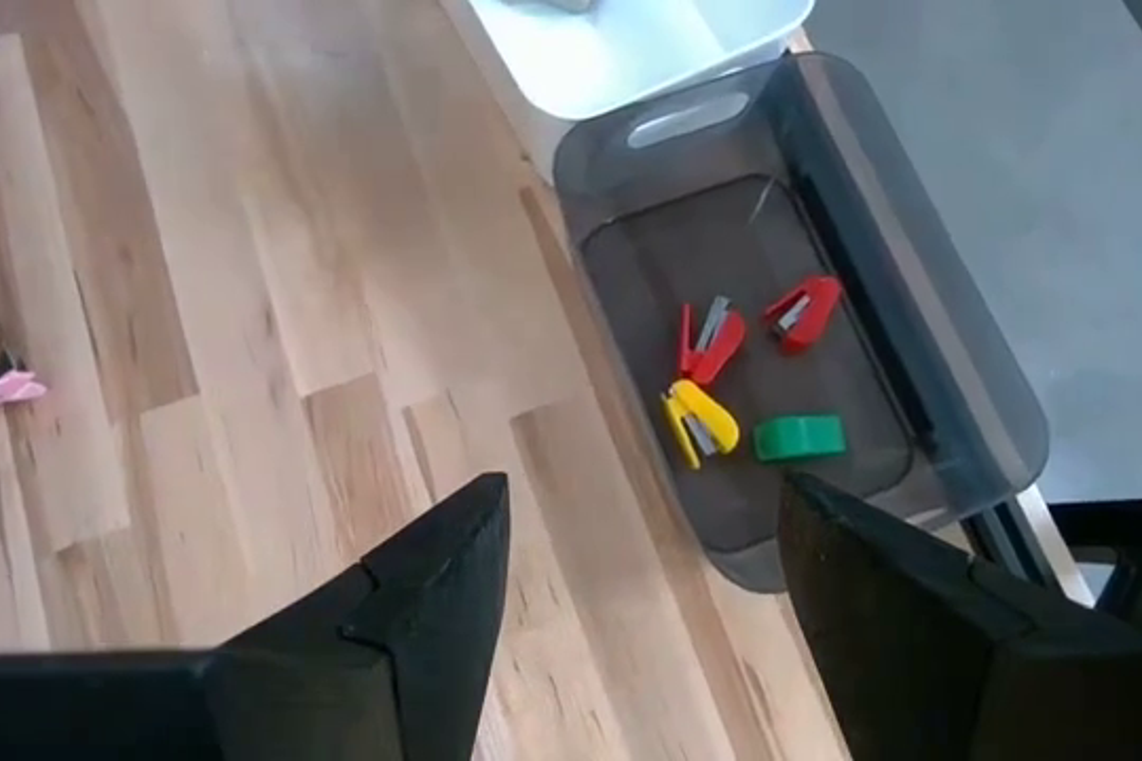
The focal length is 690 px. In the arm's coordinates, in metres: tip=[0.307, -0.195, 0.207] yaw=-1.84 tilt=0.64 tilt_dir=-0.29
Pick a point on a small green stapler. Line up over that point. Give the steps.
Small green stapler: pixel (798, 436)
Going straight down, the gripper lands at: (604, 550)
Error right in the picture: about 0.086 m
Error up in the picture: about 0.049 m
Picture right, in the arm's axes = (cos(yaw), sin(yaw)) = (cos(-1.84), sin(-1.84)) = (-0.266, -0.964)
Picture up, in the arm's axes = (-sin(yaw), cos(yaw)) = (0.964, -0.266)
Move = error right * picture right + error up * picture up = 0.086 * (-0.266, -0.964) + 0.049 * (0.964, -0.266) = (0.024, -0.096) m
Goal = tip + move = (0.307, -0.195) + (0.024, -0.096) = (0.331, -0.291) m
Distance to move = sqrt(0.024^2 + (-0.096)^2) = 0.099 m
Lined up before moving (within 0.02 m)? 0.099 >= 0.02, so no
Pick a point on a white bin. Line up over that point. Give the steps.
White bin: pixel (639, 49)
Going straight down, the gripper lands at: (604, 550)
Error right in the picture: about 0.021 m
Error up in the picture: about 0.265 m
Picture right, in the arm's axes = (cos(yaw), sin(yaw)) = (cos(-1.84), sin(-1.84)) = (-0.266, -0.964)
Picture up, in the arm's axes = (-sin(yaw), cos(yaw)) = (0.964, -0.266)
Move = error right * picture right + error up * picture up = 0.021 * (-0.266, -0.964) + 0.265 * (0.964, -0.266) = (0.250, -0.091) m
Goal = tip + move = (0.307, -0.195) + (0.250, -0.091) = (0.557, -0.286) m
Distance to move = sqrt(0.250^2 + (-0.091)^2) = 0.266 m
Lined up before moving (within 0.02 m)? 0.266 >= 0.02, so no
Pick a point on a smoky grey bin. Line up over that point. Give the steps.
Smoky grey bin: pixel (952, 402)
Going straight down, the gripper lands at: (604, 550)
Error right in the picture: about 0.155 m
Error up in the picture: about 0.062 m
Picture right, in the arm's axes = (cos(yaw), sin(yaw)) = (cos(-1.84), sin(-1.84)) = (-0.266, -0.964)
Picture up, in the arm's axes = (-sin(yaw), cos(yaw)) = (0.964, -0.266)
Move = error right * picture right + error up * picture up = 0.155 * (-0.266, -0.964) + 0.062 * (0.964, -0.266) = (0.019, -0.166) m
Goal = tip + move = (0.307, -0.195) + (0.019, -0.166) = (0.326, -0.361) m
Distance to move = sqrt(0.019^2 + (-0.166)^2) = 0.167 m
Lined up before moving (within 0.02 m)? 0.167 >= 0.02, so no
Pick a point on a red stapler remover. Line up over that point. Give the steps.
Red stapler remover: pixel (808, 311)
Going straight down, the gripper lands at: (604, 550)
Error right in the picture: about 0.098 m
Error up in the picture: about 0.109 m
Picture right, in the arm's axes = (cos(yaw), sin(yaw)) = (cos(-1.84), sin(-1.84)) = (-0.266, -0.964)
Picture up, in the arm's axes = (-sin(yaw), cos(yaw)) = (0.964, -0.266)
Move = error right * picture right + error up * picture up = 0.098 * (-0.266, -0.964) + 0.109 * (0.964, -0.266) = (0.079, -0.123) m
Goal = tip + move = (0.307, -0.195) + (0.079, -0.123) = (0.386, -0.318) m
Distance to move = sqrt(0.079^2 + (-0.123)^2) = 0.146 m
Lined up before moving (within 0.02 m)? 0.146 >= 0.02, so no
